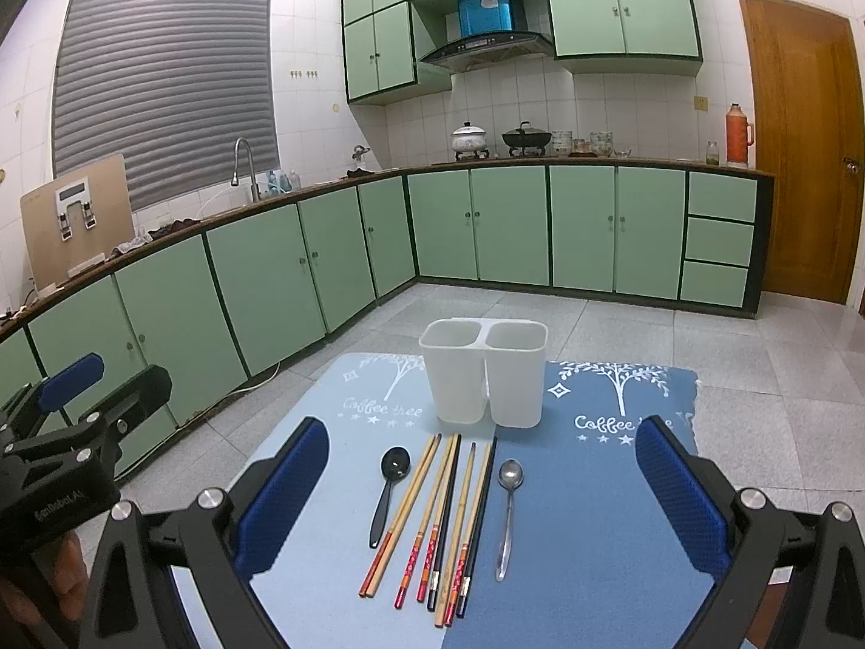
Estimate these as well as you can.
Measured side to side, is the white utensil holder near x=459, y=349 larger than 30 centimetres? True or false? False
Can you tell me which is farther away, the white utensil holder near x=459, y=349 or the red-tipped chopstick near x=412, y=563? The white utensil holder
What distance is the black chopstick near x=476, y=530 from the camera at? A rough figure will do. Write numbers in words. Thirty-three centimetres
